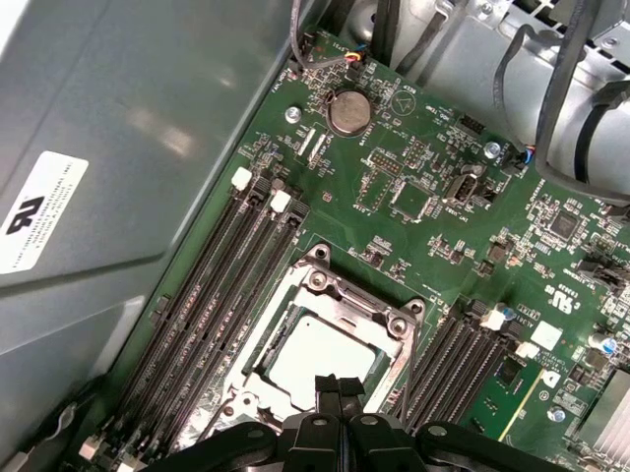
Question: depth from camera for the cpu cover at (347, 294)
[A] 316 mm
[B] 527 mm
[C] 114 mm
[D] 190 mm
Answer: D

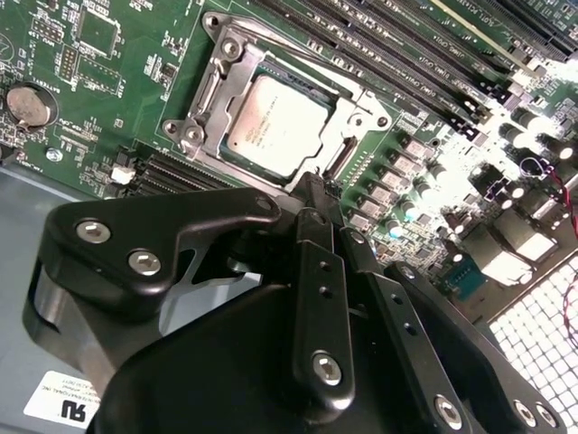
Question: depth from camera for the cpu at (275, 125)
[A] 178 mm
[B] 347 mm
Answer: A

